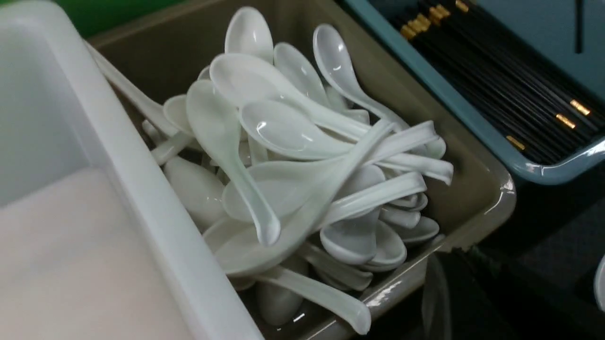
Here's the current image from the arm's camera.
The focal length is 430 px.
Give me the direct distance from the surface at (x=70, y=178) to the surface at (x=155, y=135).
Just about 9.7 cm.
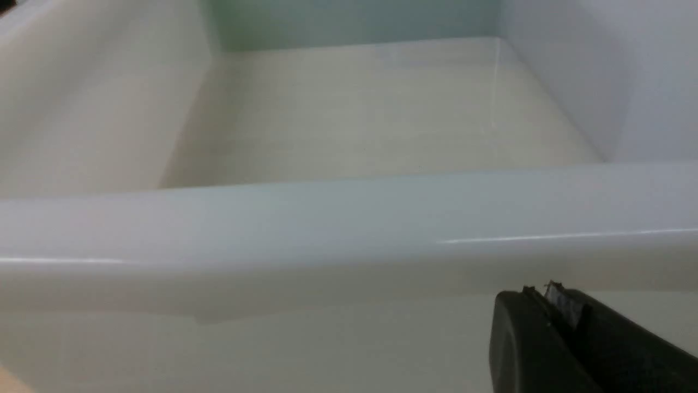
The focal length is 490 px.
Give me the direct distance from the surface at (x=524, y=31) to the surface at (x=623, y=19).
Just about 17.9 cm.
